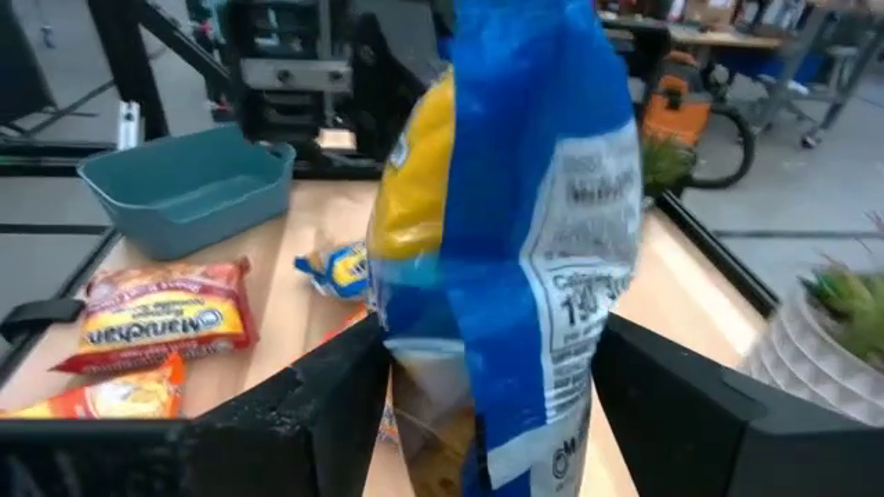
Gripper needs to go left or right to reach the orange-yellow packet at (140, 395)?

left

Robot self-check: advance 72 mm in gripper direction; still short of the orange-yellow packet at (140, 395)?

yes

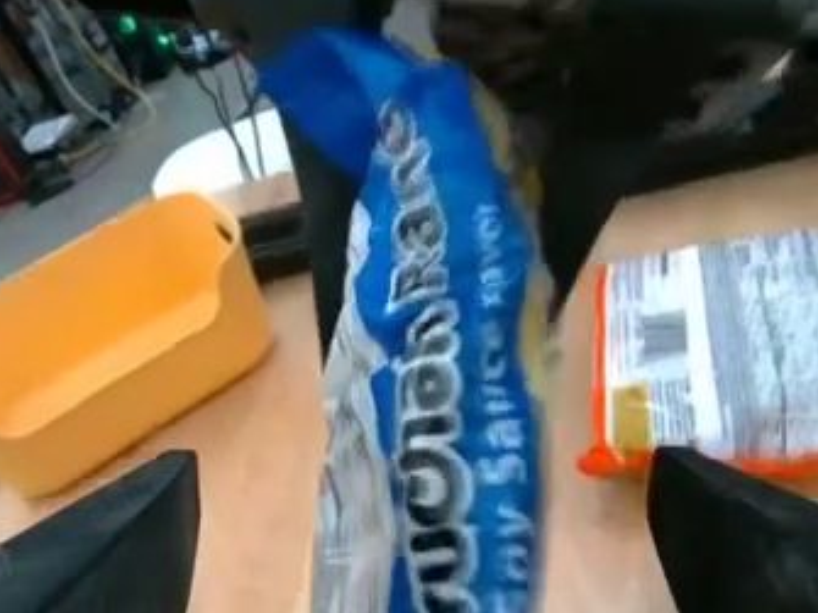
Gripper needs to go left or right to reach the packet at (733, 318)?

right

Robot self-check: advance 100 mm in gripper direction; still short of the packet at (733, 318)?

yes

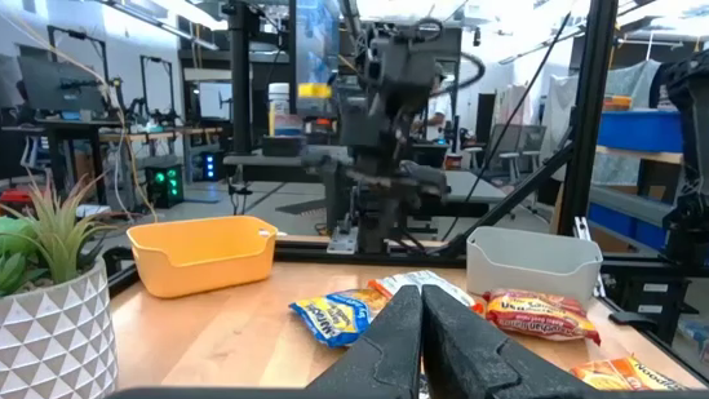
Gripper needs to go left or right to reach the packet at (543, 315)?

right

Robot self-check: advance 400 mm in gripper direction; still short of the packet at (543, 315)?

no

